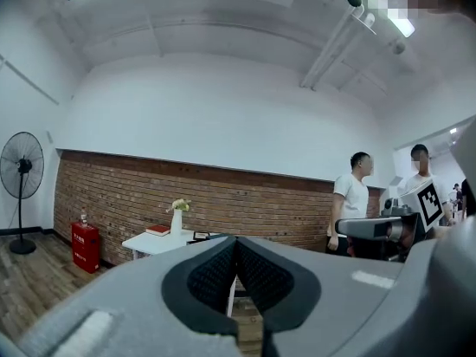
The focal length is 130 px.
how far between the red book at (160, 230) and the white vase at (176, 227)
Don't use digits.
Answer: one hundred thirty-nine millimetres
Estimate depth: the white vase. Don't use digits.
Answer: one thousand twenty-three millimetres
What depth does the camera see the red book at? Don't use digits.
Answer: nine hundred eighty millimetres
